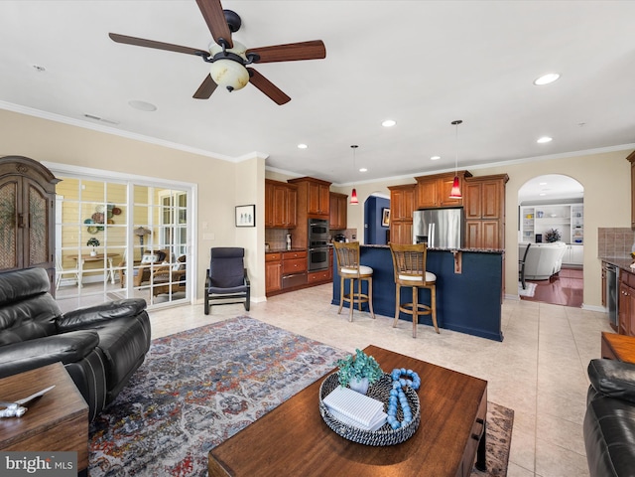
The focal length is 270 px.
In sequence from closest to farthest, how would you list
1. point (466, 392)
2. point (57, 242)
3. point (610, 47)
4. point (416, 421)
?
point (416, 421) < point (466, 392) < point (610, 47) < point (57, 242)

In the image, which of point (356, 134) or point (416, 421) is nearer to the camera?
point (416, 421)

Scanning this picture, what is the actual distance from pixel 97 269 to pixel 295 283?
342 cm

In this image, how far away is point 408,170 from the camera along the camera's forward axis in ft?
20.0

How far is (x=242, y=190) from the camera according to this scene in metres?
5.13

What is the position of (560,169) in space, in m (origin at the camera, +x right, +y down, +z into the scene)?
(4.20, -1.19, 4.71)

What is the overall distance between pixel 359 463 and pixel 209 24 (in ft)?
7.25

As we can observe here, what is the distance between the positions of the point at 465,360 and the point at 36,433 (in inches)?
120

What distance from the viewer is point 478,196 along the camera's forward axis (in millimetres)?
5172

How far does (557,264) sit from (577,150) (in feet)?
13.9

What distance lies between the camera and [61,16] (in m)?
1.82

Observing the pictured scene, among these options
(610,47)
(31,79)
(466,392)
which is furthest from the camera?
(31,79)

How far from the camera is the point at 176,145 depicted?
4438 mm

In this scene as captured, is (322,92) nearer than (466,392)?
No

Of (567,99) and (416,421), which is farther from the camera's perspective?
(567,99)

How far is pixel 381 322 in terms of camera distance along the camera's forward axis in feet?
12.6

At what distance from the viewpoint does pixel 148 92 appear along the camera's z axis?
2805 mm

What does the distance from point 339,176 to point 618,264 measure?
16.7ft

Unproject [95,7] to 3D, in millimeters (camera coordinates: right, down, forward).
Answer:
(-1424, -1481, 1748)

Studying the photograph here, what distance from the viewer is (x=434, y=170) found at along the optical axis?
5.96 m

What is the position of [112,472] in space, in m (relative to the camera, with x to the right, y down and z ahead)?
(-1.06, 1.20, 1.40)

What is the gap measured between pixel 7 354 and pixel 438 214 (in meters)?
5.85

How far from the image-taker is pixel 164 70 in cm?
240
